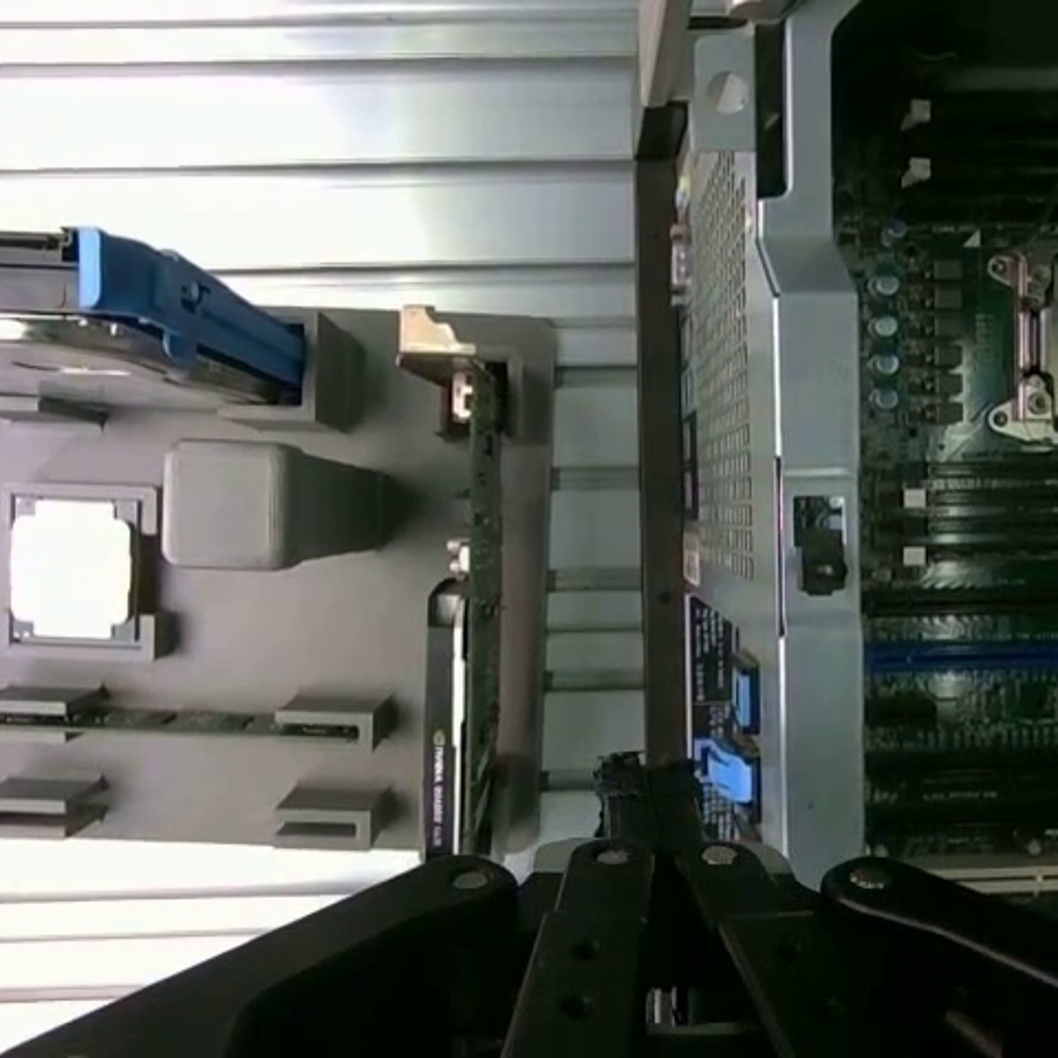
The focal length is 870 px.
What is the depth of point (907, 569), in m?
0.319
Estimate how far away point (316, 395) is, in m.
0.293
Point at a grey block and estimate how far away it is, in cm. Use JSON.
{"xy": [252, 505], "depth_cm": 19.3}
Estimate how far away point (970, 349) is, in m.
0.318
